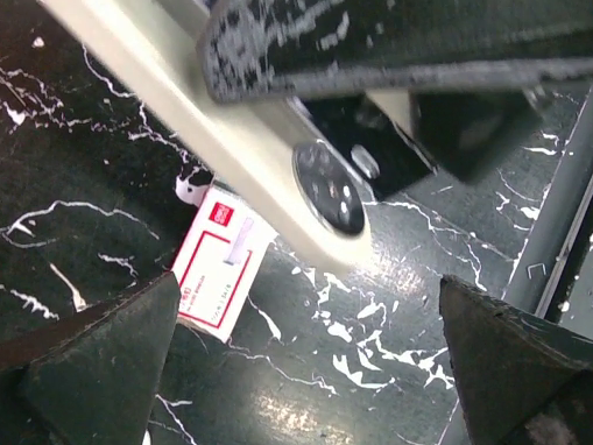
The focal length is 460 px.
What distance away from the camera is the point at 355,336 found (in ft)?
0.829

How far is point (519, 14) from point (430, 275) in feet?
0.700

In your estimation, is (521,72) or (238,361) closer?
(521,72)

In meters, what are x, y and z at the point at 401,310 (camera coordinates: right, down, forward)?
(0.060, 0.051, 0.259)

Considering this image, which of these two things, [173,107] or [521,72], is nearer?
[521,72]

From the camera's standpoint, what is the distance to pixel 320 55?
75 mm

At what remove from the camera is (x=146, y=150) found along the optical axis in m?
0.230

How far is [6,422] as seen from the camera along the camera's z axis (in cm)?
6.8

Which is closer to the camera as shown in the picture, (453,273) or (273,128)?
(273,128)

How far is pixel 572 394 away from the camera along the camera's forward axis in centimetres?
7.2

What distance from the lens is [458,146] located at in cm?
9.2

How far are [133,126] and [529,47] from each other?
0.659ft

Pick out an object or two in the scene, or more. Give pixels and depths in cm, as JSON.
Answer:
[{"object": "box", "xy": [223, 270], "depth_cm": 22.6}, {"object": "stapler", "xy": [170, 96], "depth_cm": 8.8}]

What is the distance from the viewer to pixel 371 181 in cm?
10.7

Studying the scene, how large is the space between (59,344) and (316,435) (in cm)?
19.2

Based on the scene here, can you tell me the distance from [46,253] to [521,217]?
26.8 centimetres

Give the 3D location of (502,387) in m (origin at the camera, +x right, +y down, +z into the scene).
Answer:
(0.046, 0.037, 0.098)

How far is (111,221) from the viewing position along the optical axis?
0.225 meters
